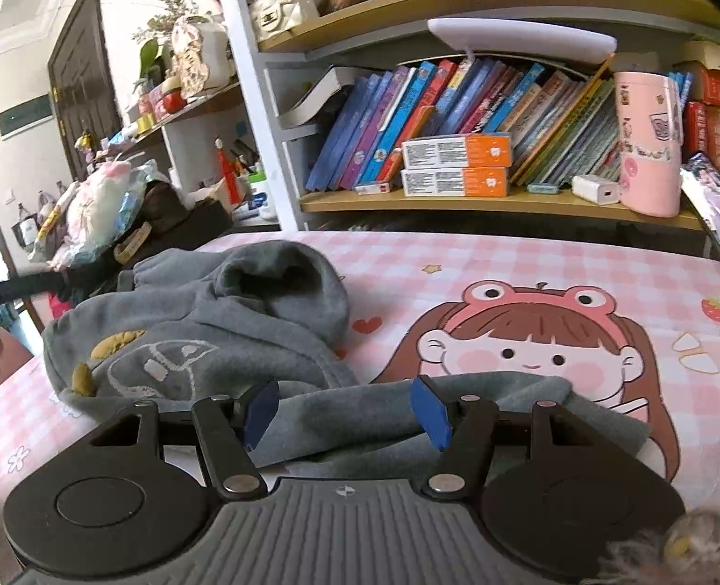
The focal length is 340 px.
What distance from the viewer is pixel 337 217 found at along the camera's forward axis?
1.981ft

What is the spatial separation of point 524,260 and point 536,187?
0.139 m

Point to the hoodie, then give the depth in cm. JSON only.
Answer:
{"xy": [243, 324], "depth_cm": 26.4}

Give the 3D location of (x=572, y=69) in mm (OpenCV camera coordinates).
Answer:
(284, -294, 326)

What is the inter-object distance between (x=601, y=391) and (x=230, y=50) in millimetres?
726

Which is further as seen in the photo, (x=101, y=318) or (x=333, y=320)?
(x=101, y=318)

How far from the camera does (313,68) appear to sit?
1.989 ft

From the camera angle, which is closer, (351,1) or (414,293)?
(414,293)

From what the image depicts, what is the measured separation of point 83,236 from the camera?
1.704 ft

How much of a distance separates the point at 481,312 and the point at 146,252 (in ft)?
1.959

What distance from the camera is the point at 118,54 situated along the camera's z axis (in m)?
1.001

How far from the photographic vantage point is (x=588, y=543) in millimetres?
34

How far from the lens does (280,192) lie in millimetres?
562

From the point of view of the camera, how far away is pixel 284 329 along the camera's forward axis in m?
0.251

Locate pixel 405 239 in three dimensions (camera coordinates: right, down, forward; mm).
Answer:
(60, -69, 453)

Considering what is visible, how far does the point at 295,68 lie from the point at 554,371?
2.152 ft

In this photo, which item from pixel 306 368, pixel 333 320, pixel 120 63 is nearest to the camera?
pixel 306 368

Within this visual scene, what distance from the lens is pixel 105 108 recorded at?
1.239 metres
